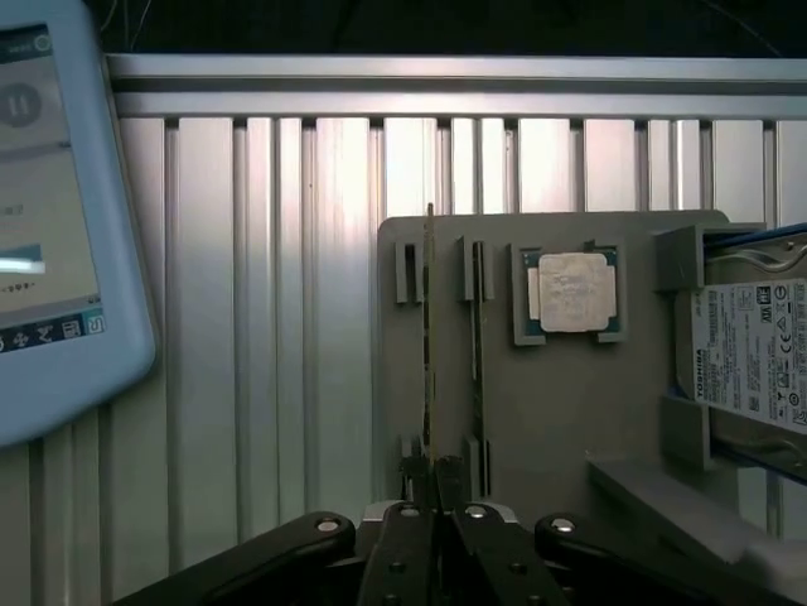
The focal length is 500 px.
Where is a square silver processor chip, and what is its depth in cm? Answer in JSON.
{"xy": [575, 280], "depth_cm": 27.1}
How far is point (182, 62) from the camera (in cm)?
28.7
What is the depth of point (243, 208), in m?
0.292
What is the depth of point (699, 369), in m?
0.258
